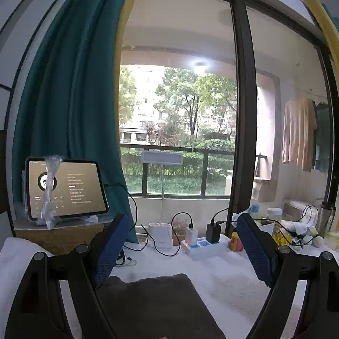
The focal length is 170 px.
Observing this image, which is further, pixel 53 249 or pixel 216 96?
pixel 216 96

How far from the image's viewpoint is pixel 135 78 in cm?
58.8

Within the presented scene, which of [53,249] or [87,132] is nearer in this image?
[53,249]

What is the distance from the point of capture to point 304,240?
47.5 centimetres

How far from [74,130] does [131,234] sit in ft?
1.33

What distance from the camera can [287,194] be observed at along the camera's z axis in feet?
6.17

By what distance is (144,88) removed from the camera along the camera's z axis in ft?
1.97

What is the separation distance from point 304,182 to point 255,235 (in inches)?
87.31

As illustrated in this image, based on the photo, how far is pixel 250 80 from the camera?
1.900 feet

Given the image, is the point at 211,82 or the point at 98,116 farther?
the point at 211,82

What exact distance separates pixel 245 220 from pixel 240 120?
2.056 ft

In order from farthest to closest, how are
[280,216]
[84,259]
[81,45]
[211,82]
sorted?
[211,82] > [280,216] > [81,45] > [84,259]

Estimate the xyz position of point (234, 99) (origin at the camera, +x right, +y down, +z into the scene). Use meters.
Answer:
(0.286, -0.314, 0.654)

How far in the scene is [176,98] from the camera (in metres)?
0.62

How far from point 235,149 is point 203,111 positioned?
0.683ft

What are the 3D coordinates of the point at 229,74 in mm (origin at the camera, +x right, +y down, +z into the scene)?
(264, -437, 635)

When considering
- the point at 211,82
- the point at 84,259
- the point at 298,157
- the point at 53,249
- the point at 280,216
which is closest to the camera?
the point at 84,259

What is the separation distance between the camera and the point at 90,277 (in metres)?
0.06

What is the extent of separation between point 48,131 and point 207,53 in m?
0.72

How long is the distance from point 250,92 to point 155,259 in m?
0.73

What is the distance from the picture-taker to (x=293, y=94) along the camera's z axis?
1.21 metres

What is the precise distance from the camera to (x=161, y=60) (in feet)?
1.95

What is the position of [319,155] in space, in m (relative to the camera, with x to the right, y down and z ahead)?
(1.707, -0.160, 1.335)
